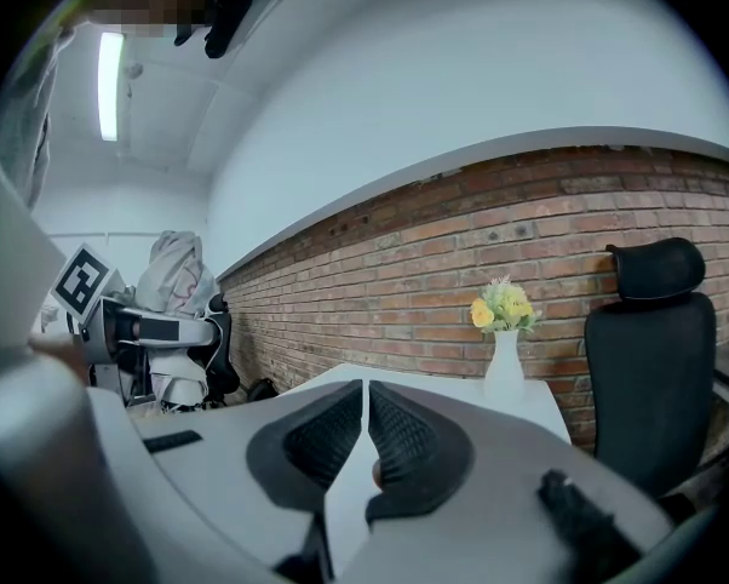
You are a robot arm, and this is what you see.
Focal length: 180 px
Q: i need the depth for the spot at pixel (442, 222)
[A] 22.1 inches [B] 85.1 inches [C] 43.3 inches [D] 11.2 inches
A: A
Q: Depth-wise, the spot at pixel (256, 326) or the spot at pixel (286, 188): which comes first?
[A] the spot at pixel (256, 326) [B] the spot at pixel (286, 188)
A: B
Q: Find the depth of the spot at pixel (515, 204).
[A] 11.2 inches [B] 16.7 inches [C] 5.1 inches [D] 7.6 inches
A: B
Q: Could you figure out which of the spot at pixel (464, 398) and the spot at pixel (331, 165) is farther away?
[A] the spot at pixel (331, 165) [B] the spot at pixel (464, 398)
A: A
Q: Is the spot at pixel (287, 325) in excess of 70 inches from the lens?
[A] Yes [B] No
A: B
